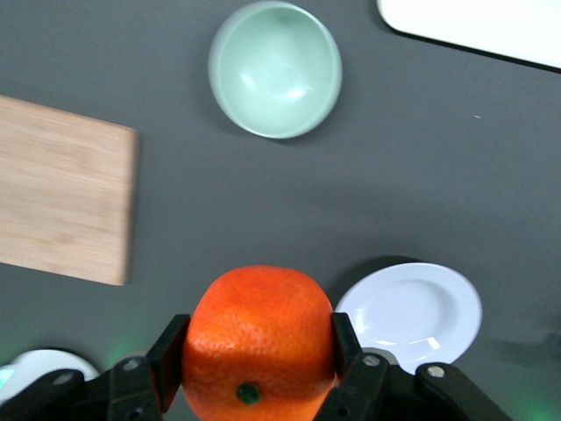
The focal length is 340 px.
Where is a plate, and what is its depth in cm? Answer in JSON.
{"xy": [415, 311], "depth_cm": 53.6}
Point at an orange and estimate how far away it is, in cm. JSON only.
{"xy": [258, 361], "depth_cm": 12.4}
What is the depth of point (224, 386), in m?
0.124
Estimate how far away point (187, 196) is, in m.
0.472
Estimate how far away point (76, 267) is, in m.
0.499
